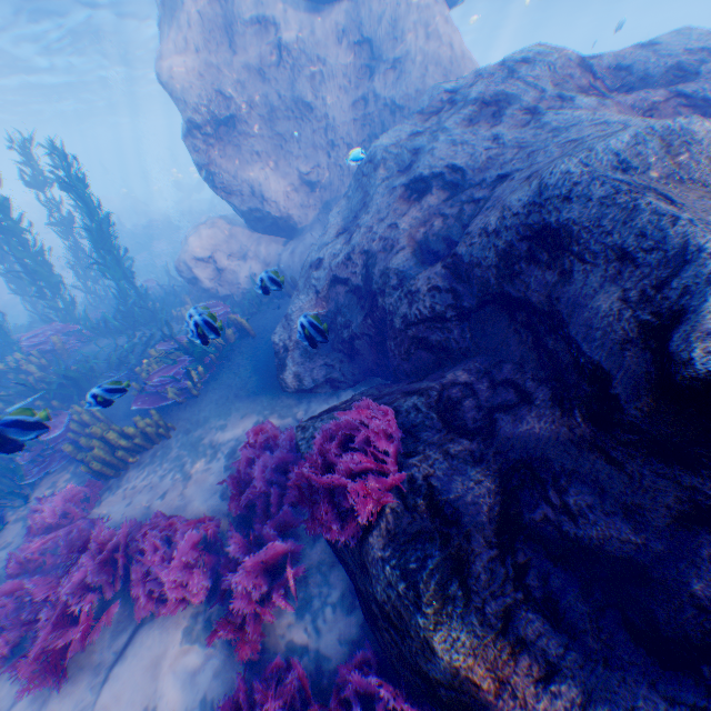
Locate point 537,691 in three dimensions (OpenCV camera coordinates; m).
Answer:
(1.21, 2.23, 2.36)

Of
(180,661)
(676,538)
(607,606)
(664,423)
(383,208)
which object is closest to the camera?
(664,423)

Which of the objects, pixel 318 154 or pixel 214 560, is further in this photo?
pixel 318 154

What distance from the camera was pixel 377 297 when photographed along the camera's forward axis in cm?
601

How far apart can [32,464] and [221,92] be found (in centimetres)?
1031

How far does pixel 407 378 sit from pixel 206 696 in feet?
13.7

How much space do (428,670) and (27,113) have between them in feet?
178

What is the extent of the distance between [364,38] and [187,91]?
5.30m

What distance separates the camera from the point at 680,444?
2.50 metres

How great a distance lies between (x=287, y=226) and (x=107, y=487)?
8310 mm

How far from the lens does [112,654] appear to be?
13.5ft

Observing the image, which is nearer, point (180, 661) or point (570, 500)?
point (570, 500)

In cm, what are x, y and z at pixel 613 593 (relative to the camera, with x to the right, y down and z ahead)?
(229, 212, 316)

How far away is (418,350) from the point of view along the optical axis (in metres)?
5.08

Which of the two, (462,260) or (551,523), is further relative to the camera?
(462,260)

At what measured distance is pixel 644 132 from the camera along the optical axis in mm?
3383

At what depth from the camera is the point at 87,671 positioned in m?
4.08

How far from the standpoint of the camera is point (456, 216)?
18.6ft

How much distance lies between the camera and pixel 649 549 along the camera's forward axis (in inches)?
113

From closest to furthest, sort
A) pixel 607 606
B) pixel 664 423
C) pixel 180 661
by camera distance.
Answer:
1. pixel 664 423
2. pixel 607 606
3. pixel 180 661

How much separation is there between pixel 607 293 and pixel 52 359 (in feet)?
40.4

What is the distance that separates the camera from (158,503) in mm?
5508

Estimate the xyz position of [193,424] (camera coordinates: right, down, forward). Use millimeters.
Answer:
(-3133, 1346, 6891)
